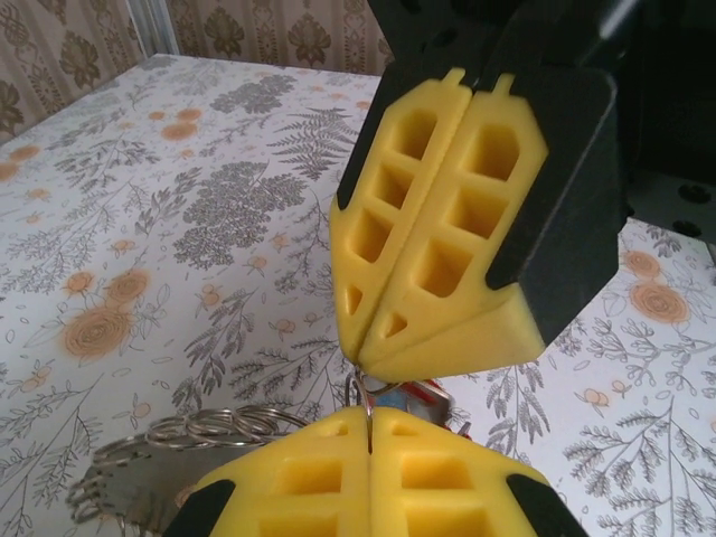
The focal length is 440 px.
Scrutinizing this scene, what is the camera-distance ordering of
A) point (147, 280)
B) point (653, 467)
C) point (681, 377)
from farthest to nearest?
point (147, 280) > point (681, 377) > point (653, 467)

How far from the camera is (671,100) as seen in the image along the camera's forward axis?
85mm

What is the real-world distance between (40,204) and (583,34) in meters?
0.468

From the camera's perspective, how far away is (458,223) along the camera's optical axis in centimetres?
8.7

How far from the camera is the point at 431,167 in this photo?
0.288 feet

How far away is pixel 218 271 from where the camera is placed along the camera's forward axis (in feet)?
1.111

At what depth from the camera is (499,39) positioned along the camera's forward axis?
0.083 m

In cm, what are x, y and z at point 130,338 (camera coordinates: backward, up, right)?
(-29.3, -4.7, -15.7)

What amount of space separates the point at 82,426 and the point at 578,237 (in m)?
0.280

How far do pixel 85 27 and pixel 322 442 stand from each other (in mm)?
734

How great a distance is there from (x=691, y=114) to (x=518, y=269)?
50 mm

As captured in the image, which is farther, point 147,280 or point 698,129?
point 147,280

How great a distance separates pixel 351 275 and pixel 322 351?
0.197m

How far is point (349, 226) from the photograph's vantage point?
0.101 metres

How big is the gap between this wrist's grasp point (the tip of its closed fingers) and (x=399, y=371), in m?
0.014

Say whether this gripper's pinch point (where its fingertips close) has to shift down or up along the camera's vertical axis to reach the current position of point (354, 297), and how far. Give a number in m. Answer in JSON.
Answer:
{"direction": "up", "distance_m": 0.028}

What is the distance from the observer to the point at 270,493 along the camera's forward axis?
2.45 inches

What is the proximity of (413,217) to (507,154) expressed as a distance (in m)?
0.022

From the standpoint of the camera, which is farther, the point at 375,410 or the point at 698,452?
the point at 698,452

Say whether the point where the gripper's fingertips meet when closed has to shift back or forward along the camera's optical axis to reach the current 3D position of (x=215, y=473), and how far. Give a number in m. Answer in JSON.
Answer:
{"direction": "back", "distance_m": 0.027}

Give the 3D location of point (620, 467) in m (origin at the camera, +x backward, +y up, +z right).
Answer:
(-0.234, -0.107, 0.140)

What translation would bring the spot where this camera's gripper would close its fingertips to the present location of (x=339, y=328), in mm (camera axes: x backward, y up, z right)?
(-5, 21, -7)

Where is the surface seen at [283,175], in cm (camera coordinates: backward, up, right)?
(-43.4, 9.4, -7.8)

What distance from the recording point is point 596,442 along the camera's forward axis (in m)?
0.243

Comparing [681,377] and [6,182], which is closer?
[681,377]

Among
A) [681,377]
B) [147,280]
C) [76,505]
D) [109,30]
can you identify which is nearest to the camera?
[76,505]

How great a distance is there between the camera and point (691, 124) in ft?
0.284
